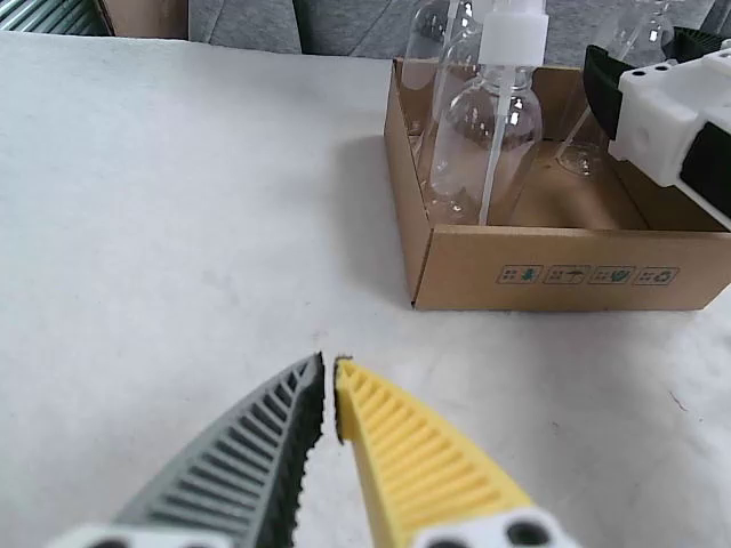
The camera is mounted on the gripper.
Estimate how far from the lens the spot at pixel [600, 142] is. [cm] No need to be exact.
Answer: 35 cm
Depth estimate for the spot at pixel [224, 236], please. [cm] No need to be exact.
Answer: 28 cm
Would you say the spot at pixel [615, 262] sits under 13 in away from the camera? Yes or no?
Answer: yes
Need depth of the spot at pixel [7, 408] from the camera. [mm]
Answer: 208 mm
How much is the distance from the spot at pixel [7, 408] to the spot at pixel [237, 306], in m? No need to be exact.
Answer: 0.10 m
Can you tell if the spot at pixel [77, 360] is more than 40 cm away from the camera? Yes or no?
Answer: no
